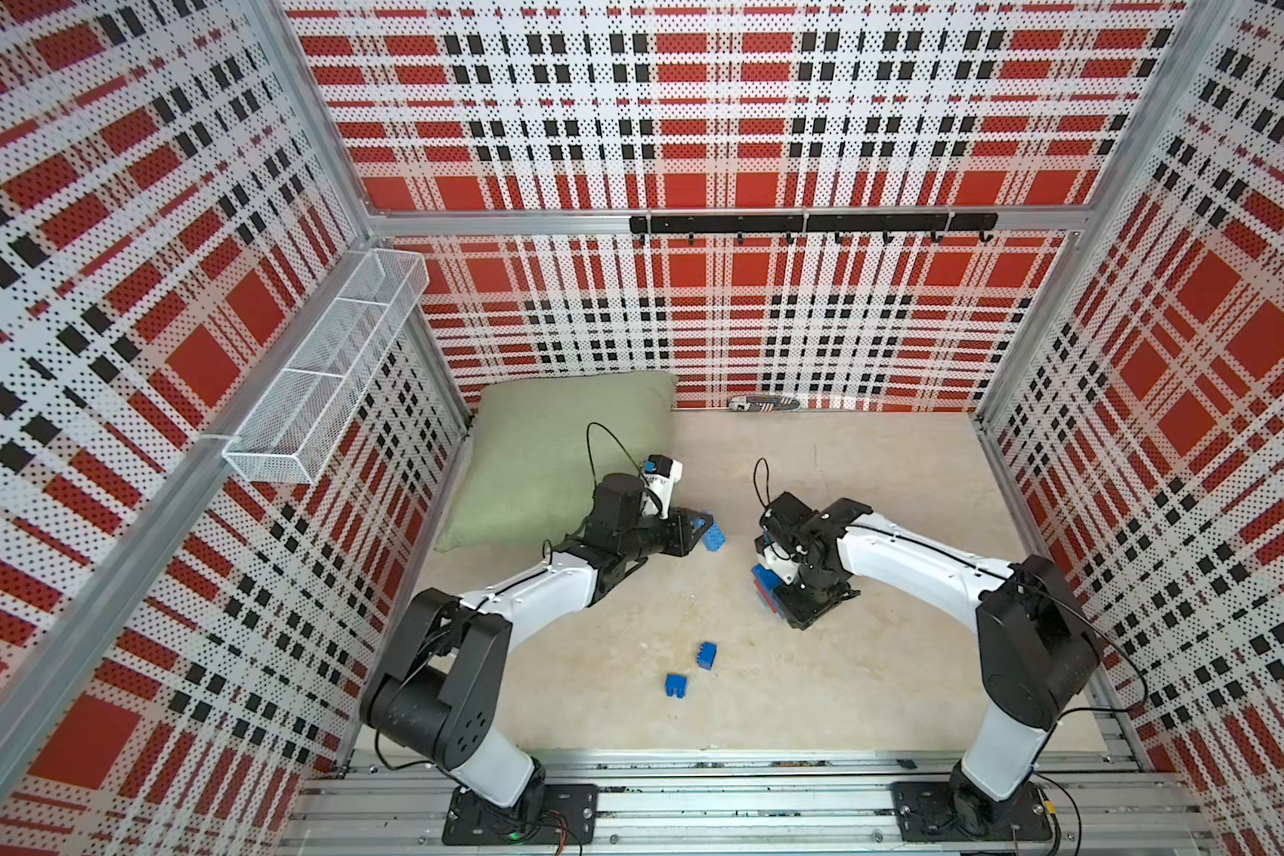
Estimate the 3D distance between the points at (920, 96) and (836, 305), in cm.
36.4
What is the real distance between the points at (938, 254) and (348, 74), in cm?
95.3
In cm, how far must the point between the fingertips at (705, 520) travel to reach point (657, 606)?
18.3
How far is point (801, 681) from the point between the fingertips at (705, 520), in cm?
29.4
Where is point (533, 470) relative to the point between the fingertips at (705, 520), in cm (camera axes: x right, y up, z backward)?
-30.2, 8.0, -8.4
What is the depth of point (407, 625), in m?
0.48
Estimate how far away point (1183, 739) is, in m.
0.78
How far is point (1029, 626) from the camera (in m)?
0.47
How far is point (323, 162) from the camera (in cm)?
82.3
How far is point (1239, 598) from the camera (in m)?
0.69
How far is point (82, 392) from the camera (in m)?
0.51
